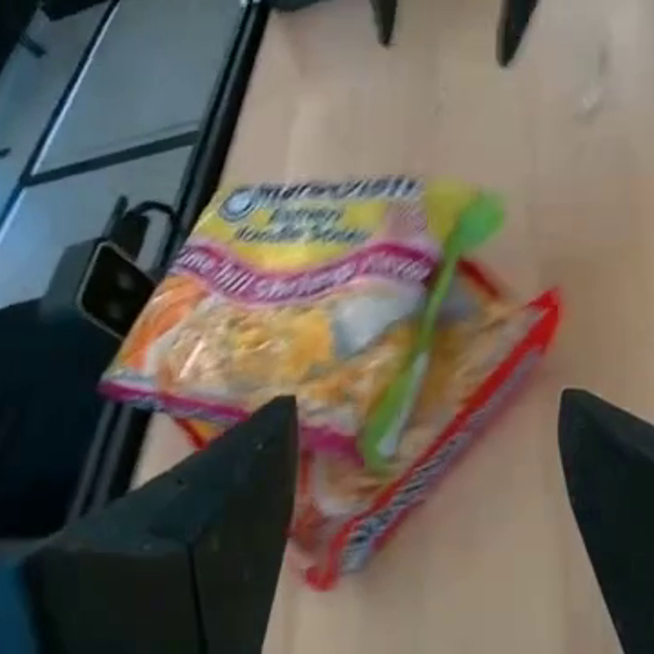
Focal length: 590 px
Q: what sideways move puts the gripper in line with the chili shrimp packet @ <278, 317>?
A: left: 1.6 inches
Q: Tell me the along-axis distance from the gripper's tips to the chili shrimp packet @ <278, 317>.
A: 3.7 inches
